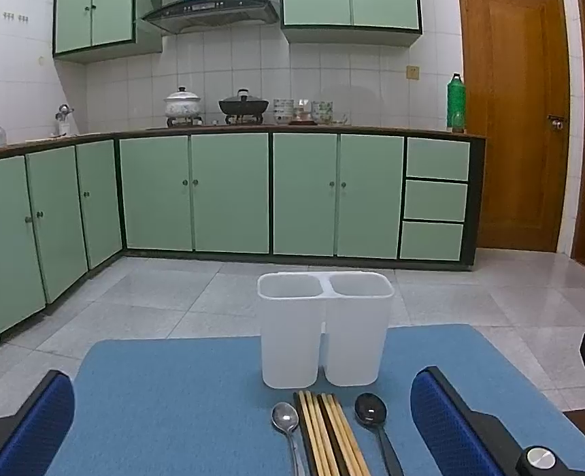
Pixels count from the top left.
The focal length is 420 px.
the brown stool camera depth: brown stool not visible
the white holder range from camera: 47cm
